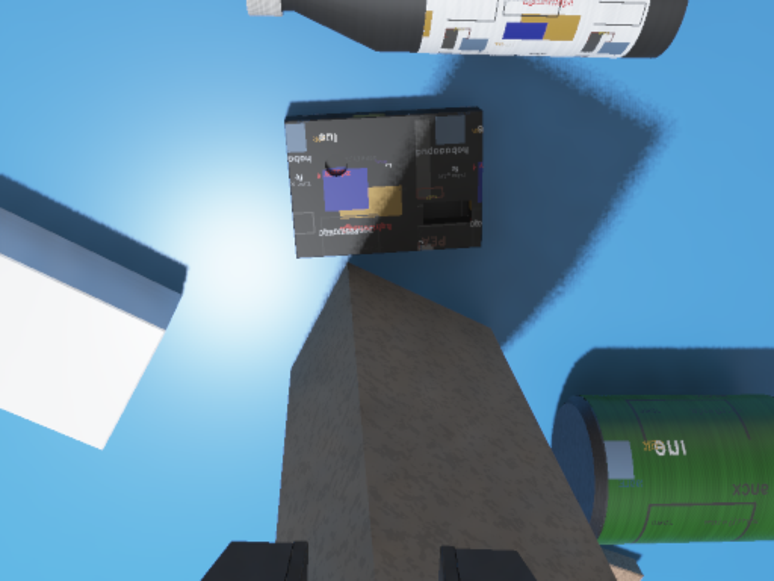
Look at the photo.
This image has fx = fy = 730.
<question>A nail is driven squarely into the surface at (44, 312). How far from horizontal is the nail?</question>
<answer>90 degrees.</answer>
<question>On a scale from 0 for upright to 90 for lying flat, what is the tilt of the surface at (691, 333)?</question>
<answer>90 degrees.</answer>
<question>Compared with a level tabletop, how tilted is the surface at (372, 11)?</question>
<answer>35 degrees.</answer>
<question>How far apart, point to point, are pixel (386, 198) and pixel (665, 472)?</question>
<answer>18.1cm.</answer>
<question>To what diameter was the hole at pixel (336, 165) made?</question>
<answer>1.0cm.</answer>
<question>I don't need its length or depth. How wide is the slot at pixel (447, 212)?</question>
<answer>1.1cm.</answer>
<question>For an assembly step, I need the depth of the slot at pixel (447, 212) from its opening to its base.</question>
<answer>1.0cm.</answer>
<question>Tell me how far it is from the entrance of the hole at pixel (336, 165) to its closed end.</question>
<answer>0.4cm.</answer>
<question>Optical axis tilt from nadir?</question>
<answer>22 degrees.</answer>
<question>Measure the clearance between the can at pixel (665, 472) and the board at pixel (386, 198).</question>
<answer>9.4cm.</answer>
